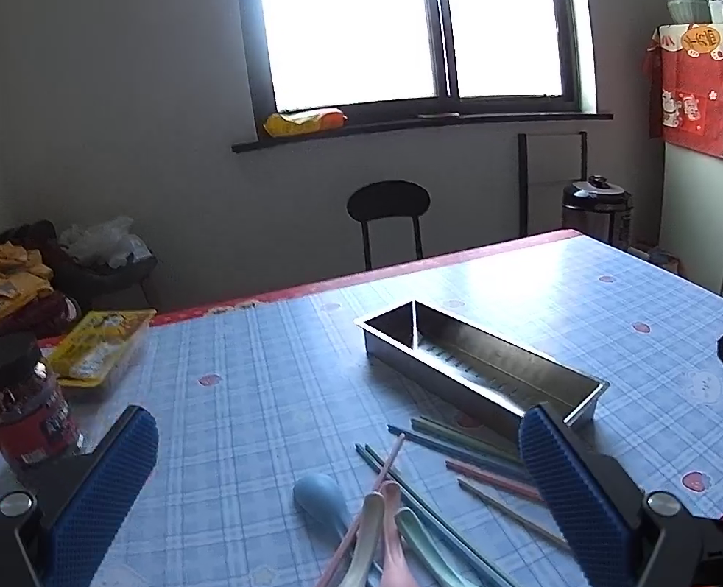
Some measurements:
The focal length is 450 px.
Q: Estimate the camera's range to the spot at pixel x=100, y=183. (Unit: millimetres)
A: 1203 mm
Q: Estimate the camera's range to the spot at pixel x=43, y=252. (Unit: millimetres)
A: 969 mm
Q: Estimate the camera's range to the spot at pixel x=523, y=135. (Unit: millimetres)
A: 1593 mm
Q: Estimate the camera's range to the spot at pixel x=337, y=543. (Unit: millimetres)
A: 308 mm
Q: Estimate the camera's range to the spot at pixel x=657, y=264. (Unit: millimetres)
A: 1712 mm
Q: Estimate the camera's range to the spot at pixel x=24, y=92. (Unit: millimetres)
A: 1020 mm
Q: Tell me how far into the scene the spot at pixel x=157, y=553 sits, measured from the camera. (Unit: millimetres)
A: 295 mm
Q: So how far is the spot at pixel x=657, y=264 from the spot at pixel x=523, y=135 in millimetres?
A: 855 mm
